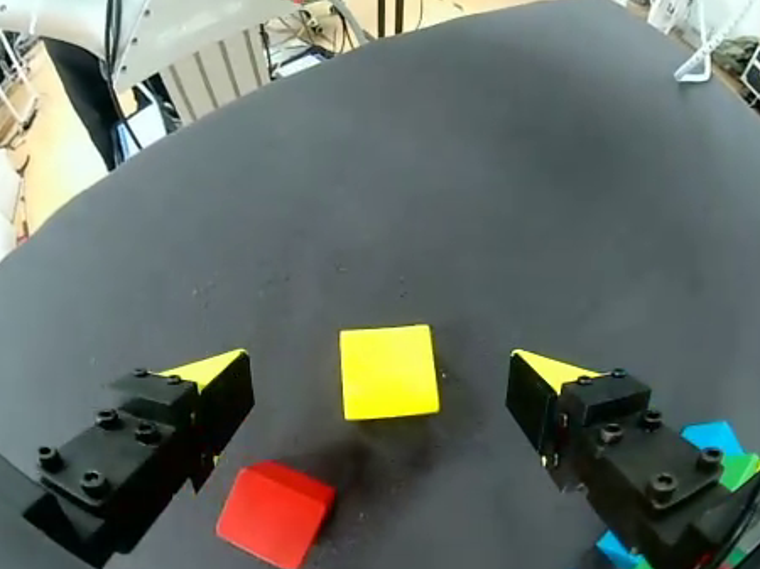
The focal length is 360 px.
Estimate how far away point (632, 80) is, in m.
0.25
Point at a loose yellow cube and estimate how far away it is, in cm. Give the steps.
Position in the image: (389, 370)
Opposite edges: (341, 376), (436, 369)
Apparent size = √((436 − 341)² + (376 − 369)²) = 95 px
True size ≈ 2.9 cm
Distance from the camera = focal length × true size / apparent size = 360 × 2.9 / 95 = 11.0 cm
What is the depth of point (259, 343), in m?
0.14
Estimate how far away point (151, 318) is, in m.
0.14
